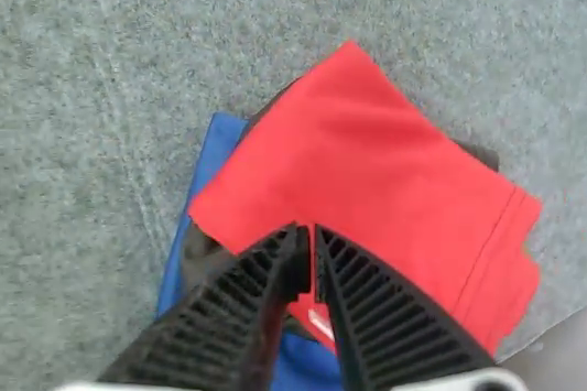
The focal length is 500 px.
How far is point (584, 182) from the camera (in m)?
0.404
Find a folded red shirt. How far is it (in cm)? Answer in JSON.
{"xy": [374, 183], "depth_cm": 26.8}
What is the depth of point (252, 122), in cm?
27.0
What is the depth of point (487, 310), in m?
0.278
